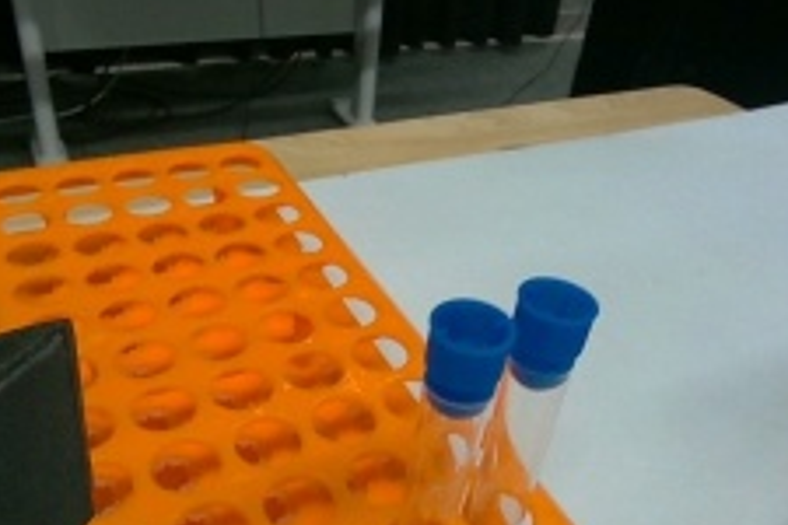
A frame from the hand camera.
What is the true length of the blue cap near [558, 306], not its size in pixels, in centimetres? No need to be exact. 2 cm
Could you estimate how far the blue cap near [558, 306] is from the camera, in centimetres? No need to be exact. 15 cm
